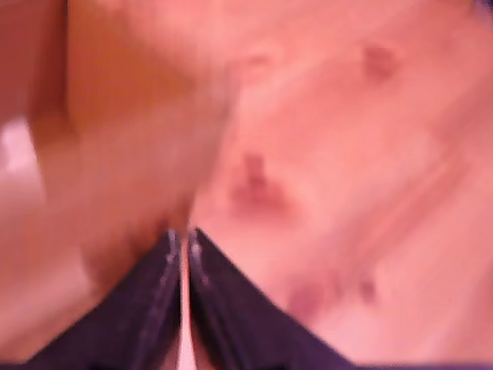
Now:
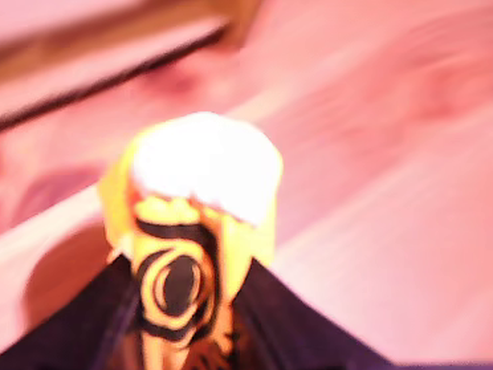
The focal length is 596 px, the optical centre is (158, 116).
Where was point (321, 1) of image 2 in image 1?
hidden
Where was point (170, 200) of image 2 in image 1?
out of view
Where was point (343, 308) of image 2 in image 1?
out of view
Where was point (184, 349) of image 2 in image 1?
out of view
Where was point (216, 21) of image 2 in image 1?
hidden
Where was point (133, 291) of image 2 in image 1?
on the gripper
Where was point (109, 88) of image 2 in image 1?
hidden
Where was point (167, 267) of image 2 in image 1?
out of view
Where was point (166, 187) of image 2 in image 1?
out of view
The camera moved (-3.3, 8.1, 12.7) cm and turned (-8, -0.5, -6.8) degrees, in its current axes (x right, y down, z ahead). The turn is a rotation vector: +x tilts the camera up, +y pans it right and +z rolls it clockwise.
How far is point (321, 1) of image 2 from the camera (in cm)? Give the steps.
In image 1: hidden, so can't triangulate
Depth ≈ 24.3 cm
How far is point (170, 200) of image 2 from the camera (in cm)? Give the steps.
In image 1: out of view, so can't triangulate
Depth ≈ 9.8 cm
